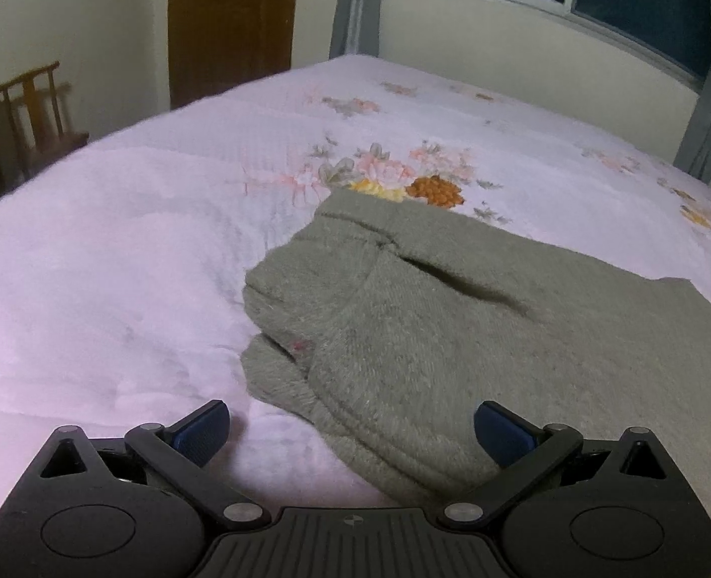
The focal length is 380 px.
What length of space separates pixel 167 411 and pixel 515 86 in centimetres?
175.2

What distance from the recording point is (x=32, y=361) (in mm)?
147

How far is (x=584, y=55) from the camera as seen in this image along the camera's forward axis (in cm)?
118.3

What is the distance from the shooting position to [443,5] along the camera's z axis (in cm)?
126.8

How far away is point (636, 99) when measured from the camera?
118.8 cm

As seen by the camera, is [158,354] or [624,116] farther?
[624,116]

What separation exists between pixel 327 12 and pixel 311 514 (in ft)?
6.176

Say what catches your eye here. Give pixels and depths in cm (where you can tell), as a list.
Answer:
- grey pants (480, 328)
- pink floral bedspread (103, 278): 20.2 cm

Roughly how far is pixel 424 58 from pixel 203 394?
1.721 metres

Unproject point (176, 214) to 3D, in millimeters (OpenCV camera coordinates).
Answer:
(-139, -60, 264)

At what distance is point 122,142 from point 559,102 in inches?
66.09

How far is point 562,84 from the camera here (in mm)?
1296

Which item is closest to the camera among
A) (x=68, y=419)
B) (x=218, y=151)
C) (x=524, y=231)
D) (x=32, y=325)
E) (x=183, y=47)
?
(x=68, y=419)

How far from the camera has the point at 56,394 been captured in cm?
13.7

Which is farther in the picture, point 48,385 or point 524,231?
point 524,231

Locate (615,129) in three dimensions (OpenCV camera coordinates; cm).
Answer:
(119.6, -76.5, 130.6)

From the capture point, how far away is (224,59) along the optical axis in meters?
1.643

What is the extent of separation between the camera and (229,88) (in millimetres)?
1738
